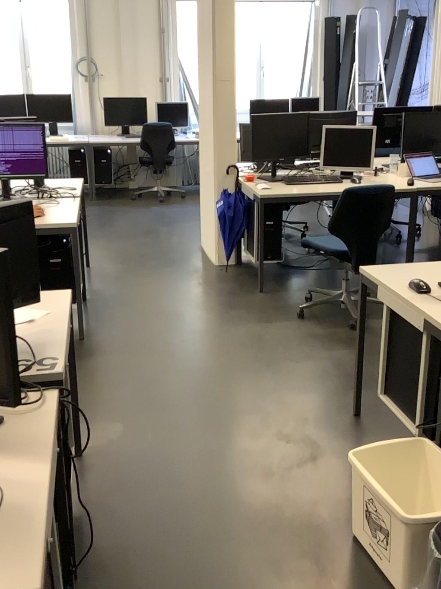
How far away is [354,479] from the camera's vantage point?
7.85 ft

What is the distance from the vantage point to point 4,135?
448cm

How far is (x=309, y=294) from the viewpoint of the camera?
15.3 ft

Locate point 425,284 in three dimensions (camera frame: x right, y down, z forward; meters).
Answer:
(0.84, -0.04, 2.81)

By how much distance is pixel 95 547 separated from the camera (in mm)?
2384

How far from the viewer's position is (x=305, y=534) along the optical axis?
2442 millimetres

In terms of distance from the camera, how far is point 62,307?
2488 millimetres

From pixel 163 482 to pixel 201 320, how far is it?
1843 millimetres

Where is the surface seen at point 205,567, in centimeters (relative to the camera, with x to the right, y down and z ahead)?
(-5, 89, 229)

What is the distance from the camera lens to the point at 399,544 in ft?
6.96

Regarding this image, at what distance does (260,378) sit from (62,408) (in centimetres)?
195

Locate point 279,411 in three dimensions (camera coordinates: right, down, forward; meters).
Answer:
(0.28, 0.56, 3.31)

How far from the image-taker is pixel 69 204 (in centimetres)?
434

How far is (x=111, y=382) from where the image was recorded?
142 inches
